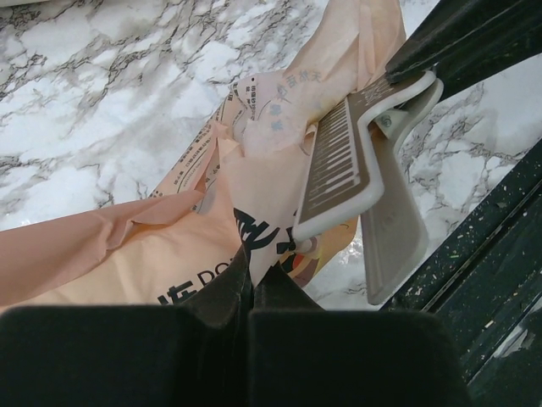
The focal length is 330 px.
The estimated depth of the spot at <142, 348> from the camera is 3.2 cm.
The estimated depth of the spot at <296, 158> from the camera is 12.3 cm.
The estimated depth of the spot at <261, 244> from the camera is 10.7 cm.
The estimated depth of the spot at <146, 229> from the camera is 21.6 cm.
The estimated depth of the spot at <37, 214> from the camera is 26.4 cm.
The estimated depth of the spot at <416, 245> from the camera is 7.0 cm.
